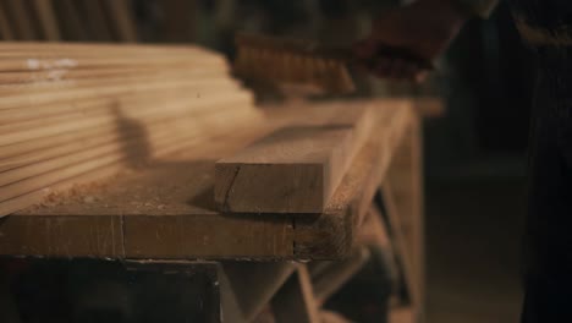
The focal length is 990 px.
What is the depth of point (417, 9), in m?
1.305
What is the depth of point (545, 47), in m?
1.128
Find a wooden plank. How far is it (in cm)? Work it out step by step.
Location: (290, 168)
Endpoints: (215, 200), (369, 129)
Apparent size = sqrt((369 - 215)^2 + (200 - 129)^2) = 170 px
True size ≈ 16.9 cm
Distance = focal length * true size / apparent size = 990 * 16.9 / 170 = 98.4 cm
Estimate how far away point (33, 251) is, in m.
1.014
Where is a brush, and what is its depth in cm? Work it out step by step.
Location: (304, 63)
Endpoints: (236, 58), (432, 67)
Apparent size = sqrt((432 - 236)^2 + (67 - 58)^2) = 196 px
True size ≈ 30.1 cm
Distance = focal length * true size / apparent size = 990 * 30.1 / 196 = 152.0 cm
